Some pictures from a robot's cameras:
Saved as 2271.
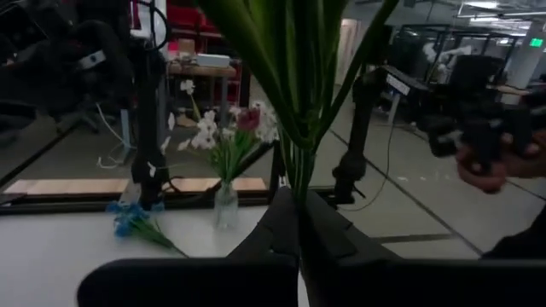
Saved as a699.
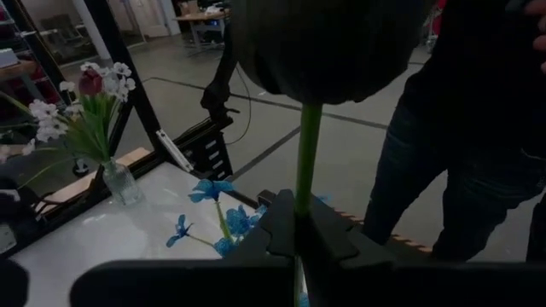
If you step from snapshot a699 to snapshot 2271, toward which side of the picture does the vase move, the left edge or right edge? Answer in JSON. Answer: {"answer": "right edge"}
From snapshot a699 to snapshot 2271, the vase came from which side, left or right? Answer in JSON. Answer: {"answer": "left"}
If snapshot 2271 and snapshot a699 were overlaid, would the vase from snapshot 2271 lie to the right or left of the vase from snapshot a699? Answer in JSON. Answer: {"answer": "right"}
